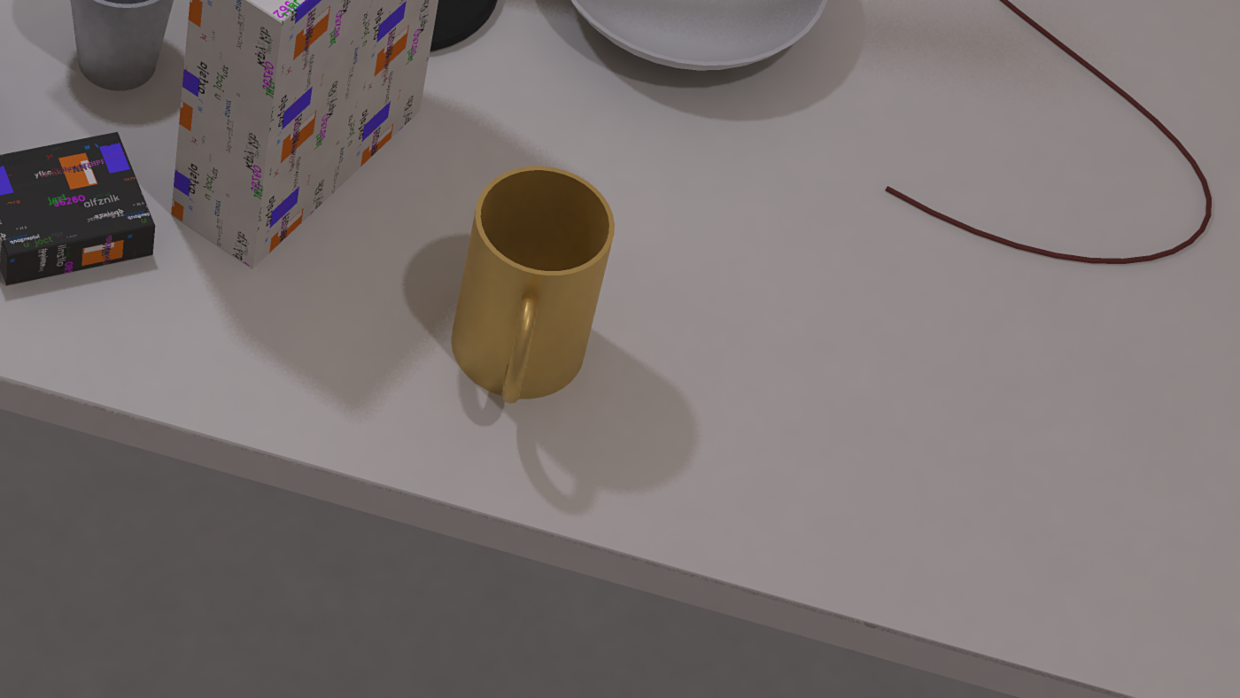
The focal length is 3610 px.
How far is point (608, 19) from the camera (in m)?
2.239
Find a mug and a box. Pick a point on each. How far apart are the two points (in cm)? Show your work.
Mug: at (520, 306), depth ≈ 198.0 cm
Box: at (70, 209), depth ≈ 205.8 cm
Gap across the image ≈ 26.5 cm
Depth gap = 205.8 − 198.0 = 7.8 cm
Straight-line distance = √(gap across the image² + depth gap²) = √(26.5² + 7.8²) = 27.6 cm
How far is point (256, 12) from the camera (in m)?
1.929
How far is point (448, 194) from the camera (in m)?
2.145
